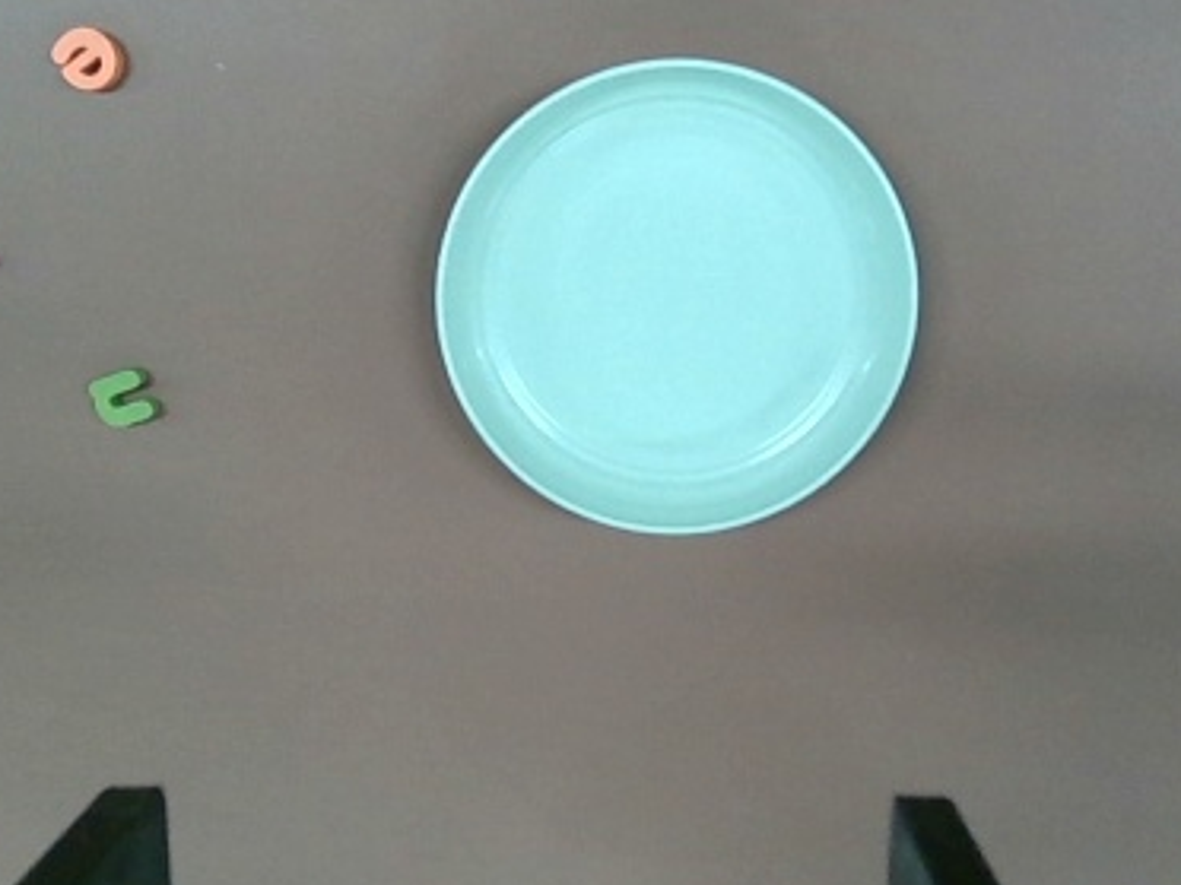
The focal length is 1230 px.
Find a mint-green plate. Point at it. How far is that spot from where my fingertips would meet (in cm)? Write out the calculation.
Where the fingertips would meet: pixel (539, 822), depth ≈ 16.4 cm
Mint-green plate: pixel (680, 258), depth ≈ 52.1 cm
Forward = object depth - fingertip depth = 52.1 - 16.4 = 35.7 cm
Right of the fingertips ≈ 3.6 cm
Down from the fingertips ≈ -10.9 cm
Total distance = √(forward² + right² + down²) = √(35.7² + 3.6² + (-10.9)²) = 37.5 cm
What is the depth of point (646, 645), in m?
0.565
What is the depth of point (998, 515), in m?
0.546
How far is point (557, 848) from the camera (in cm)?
58.9
